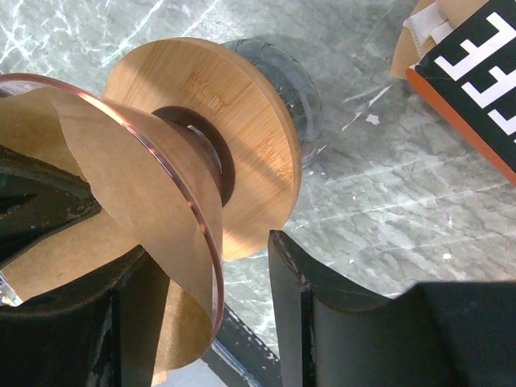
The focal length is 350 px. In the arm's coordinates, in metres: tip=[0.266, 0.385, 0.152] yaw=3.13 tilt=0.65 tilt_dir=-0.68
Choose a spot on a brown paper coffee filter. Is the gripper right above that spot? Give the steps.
Brown paper coffee filter: at (18, 120)
Where the gripper would land: (254, 205)
Gap right in the picture ≈ -0.054 m
Gap up in the picture ≈ 0.053 m
Picture right, in the arm's axes = (cos(yaw), sin(yaw)) = (cos(3.13), sin(3.13)) = (-1.000, 0.012)
Picture up, in the arm's axes = (-sin(yaw), cos(yaw)) = (-0.012, -1.000)
Move = gap right × picture right + gap up × picture up = -0.054 × (-1.000, 0.012) + 0.053 × (-0.012, -1.000) = (0.053, -0.054) m
Goal = tip + move = (0.266, 0.385) + (0.053, -0.054) = (0.319, 0.331) m
Distance to move = √(0.053² + (-0.054)²) = 0.076 m
Lined up (within 0.02 m)? 0.076 ≥ 0.02, so no
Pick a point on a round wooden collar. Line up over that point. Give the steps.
Round wooden collar: at (184, 72)
Where the gripper would land: (254, 205)
Gap right in the picture ≈ -0.036 m
Gap up in the picture ≈ 0.061 m
Picture right, in the arm's axes = (cos(yaw), sin(yaw)) = (cos(3.13), sin(3.13)) = (-1.000, 0.012)
Picture up, in the arm's axes = (-sin(yaw), cos(yaw)) = (-0.012, -1.000)
Move = gap right × picture right + gap up × picture up = -0.036 × (-1.000, 0.012) + 0.061 × (-0.012, -1.000) = (0.035, -0.061) m
Goal = tip + move = (0.266, 0.385) + (0.035, -0.061) = (0.301, 0.324) m
Distance to move = √(0.035² + (-0.061)²) = 0.070 m
Lined up before the move (within 0.02 m)? 0.070 ≥ 0.02, so no
